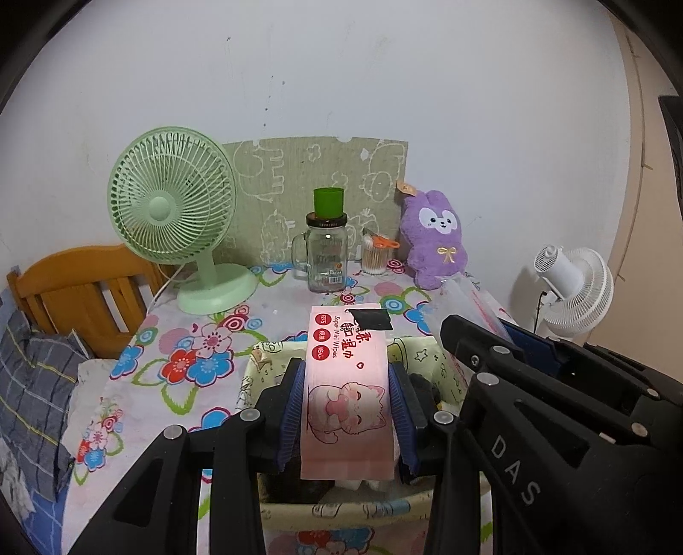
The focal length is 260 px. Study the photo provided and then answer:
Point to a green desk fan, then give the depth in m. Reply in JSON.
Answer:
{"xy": [171, 204], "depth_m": 0.276}

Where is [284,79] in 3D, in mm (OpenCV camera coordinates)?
(-117, -431, 374)

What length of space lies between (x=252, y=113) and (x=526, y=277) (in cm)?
91.3

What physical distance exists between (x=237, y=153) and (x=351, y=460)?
553mm

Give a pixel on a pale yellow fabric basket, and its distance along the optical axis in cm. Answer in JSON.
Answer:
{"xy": [273, 354], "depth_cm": 23.3}

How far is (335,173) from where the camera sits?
1.657 feet

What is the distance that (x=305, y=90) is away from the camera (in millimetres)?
396

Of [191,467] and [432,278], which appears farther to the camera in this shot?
[432,278]

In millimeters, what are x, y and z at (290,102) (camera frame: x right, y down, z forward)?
(-107, -388, 406)

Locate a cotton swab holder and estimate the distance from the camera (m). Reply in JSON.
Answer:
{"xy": [376, 255], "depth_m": 0.530}

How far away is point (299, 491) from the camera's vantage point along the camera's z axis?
0.528 feet

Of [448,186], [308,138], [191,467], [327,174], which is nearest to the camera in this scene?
[191,467]

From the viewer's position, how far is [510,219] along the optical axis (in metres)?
0.610

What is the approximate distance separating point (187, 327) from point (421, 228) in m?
0.475

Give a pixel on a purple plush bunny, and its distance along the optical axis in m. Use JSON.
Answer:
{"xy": [436, 238], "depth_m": 0.487}

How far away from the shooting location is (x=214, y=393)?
0.941 ft

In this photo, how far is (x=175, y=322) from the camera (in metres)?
0.398

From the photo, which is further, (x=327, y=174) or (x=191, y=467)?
(x=327, y=174)

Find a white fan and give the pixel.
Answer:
(572,285)

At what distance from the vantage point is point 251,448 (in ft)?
0.218

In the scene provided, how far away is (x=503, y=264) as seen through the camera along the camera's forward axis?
69.0 centimetres

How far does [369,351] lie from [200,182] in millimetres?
309
